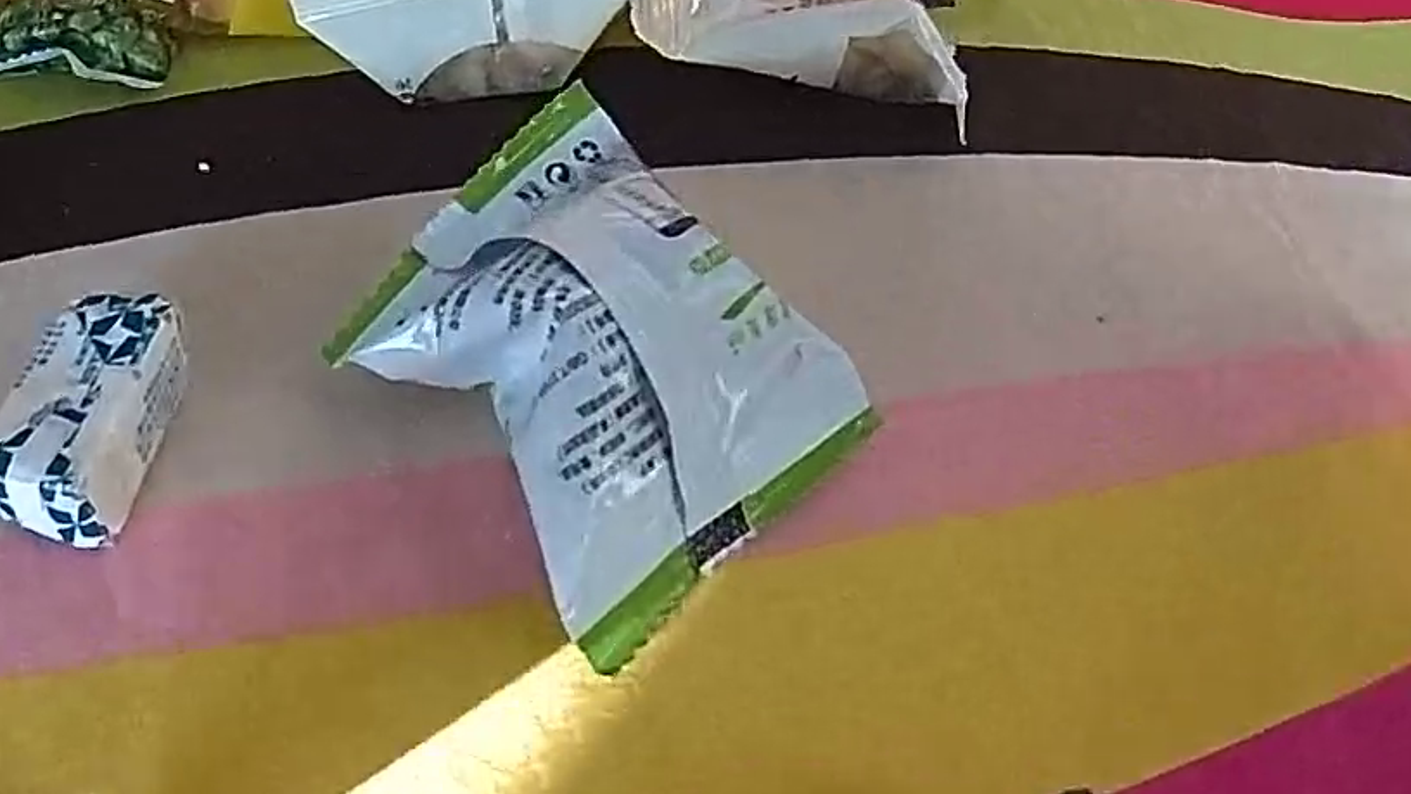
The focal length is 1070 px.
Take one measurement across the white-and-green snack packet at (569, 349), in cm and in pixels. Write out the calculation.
Actual size ~ 6.5 cm
Edge pixels: (440, 211), (746, 539)
Apparent size = sqrt((746 - 440)**2 + (539 - 211)**2) = 449 px
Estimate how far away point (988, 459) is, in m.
0.16
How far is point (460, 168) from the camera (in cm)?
18.9
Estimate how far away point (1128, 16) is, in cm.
26.1
